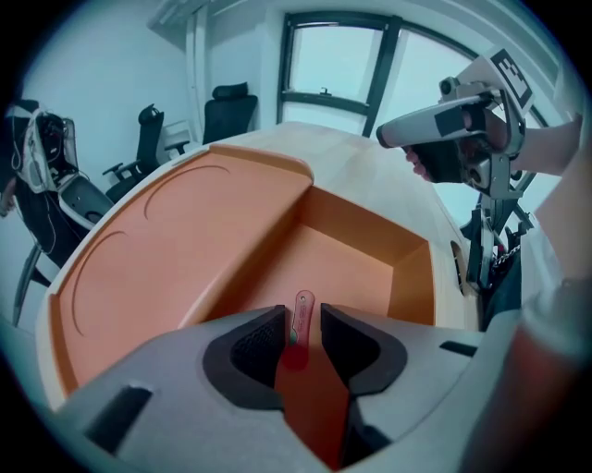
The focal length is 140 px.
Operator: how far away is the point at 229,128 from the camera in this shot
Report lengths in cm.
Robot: 94.2 centimetres
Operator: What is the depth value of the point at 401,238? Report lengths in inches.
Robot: 4.7 inches
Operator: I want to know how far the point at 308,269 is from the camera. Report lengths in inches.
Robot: 5.5 inches
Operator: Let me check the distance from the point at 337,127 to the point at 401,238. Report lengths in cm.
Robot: 142.5 centimetres
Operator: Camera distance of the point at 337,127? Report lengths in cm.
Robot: 108.2 centimetres
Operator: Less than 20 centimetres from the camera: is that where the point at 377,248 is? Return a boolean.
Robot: True
